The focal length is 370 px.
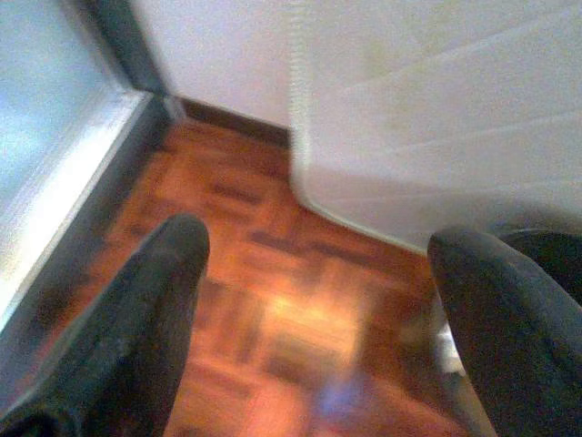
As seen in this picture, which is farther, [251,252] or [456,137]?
[251,252]

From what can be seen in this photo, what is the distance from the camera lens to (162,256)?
0.247 feet

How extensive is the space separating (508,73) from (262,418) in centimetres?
59.2

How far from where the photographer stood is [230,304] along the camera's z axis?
0.688 m

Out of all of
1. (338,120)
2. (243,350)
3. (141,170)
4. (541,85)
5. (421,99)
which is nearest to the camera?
(541,85)

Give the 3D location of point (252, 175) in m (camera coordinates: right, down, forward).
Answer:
(-0.089, -0.093, 0.805)

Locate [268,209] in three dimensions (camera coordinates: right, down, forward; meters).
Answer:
(-0.051, -0.017, 0.770)

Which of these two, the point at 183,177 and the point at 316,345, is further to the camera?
the point at 183,177

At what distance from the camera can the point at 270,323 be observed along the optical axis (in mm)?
674

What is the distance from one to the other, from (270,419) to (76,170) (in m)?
0.555

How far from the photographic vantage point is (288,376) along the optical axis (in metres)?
0.638

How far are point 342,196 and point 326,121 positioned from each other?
19.3cm

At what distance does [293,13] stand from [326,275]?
474 mm

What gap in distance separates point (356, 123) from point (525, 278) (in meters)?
0.391

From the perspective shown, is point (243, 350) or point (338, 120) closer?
point (338, 120)

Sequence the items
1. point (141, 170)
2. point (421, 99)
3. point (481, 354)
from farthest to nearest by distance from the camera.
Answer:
point (141, 170)
point (421, 99)
point (481, 354)

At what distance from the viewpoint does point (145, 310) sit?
6.3 centimetres

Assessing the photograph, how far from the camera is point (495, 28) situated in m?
0.285

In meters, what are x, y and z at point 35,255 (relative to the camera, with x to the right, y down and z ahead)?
(-0.422, 0.061, 0.604)

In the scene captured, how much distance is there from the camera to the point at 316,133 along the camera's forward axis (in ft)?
1.583

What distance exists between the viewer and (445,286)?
3.70 inches

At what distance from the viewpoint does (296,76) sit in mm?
405

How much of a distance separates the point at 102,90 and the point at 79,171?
16.4cm
